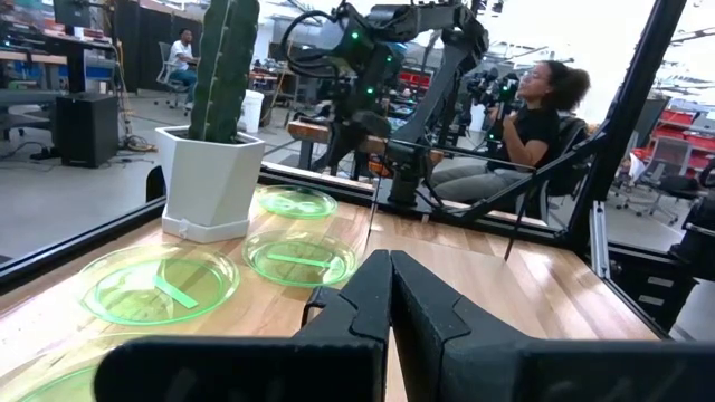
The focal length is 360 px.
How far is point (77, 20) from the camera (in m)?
3.385
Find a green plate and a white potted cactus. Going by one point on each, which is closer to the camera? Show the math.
Green plate: at (302, 258), depth ≈ 51.4 cm
White potted cactus: at (209, 154), depth ≈ 46.4 cm
Depths: 46.4 < 51.4
Closer to the camera: white potted cactus
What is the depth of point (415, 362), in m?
0.075
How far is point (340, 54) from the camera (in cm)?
53.5
